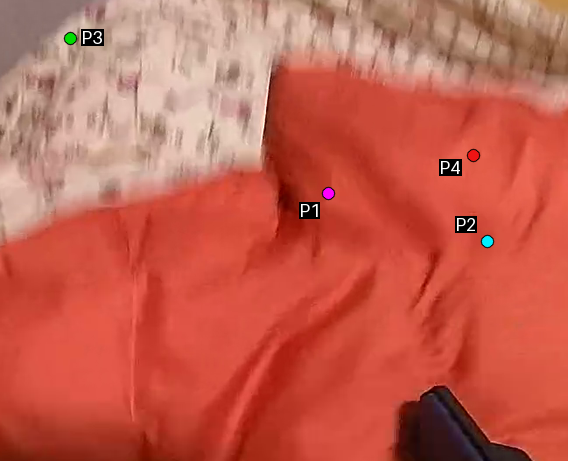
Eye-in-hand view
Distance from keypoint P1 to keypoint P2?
0.062 metres
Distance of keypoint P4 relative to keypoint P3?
0.524 metres
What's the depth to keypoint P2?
0.187 metres
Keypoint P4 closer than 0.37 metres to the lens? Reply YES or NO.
YES
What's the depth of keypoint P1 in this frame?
0.202 metres
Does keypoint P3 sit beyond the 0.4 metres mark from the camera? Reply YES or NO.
YES
